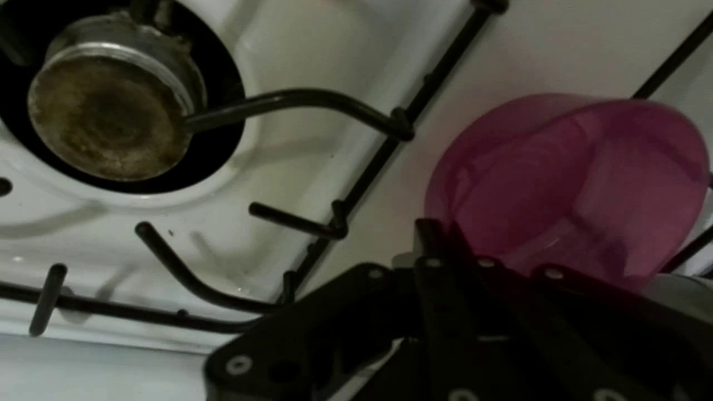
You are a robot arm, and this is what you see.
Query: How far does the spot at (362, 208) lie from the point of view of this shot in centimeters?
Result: 22.9
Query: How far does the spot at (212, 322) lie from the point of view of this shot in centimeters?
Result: 25.4
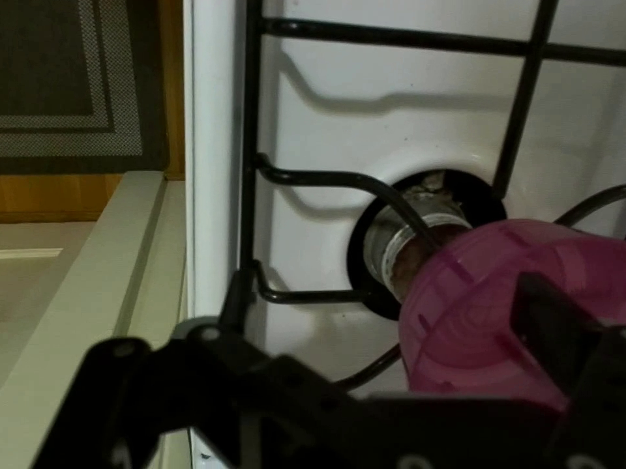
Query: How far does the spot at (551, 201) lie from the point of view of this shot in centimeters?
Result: 29.1
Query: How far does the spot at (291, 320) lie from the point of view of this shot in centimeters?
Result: 28.9
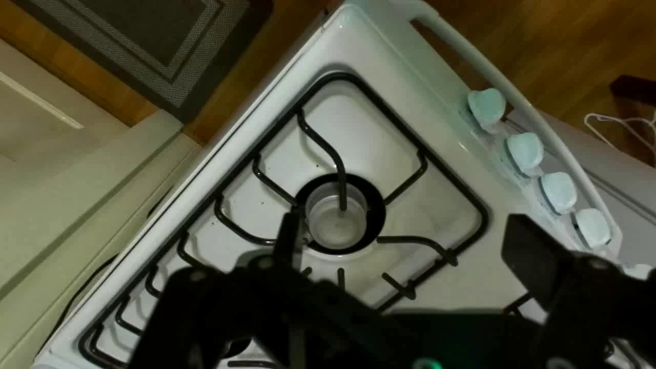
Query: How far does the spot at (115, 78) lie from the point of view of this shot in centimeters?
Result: 120.5
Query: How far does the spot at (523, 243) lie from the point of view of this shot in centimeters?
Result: 14.4
